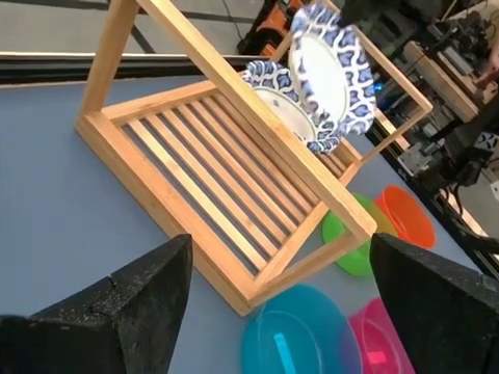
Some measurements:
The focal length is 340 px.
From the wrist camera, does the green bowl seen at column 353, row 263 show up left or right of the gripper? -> Right for the green bowl seen at column 353, row 263.
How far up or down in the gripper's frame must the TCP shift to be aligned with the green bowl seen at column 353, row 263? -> It's 0.191 m down.
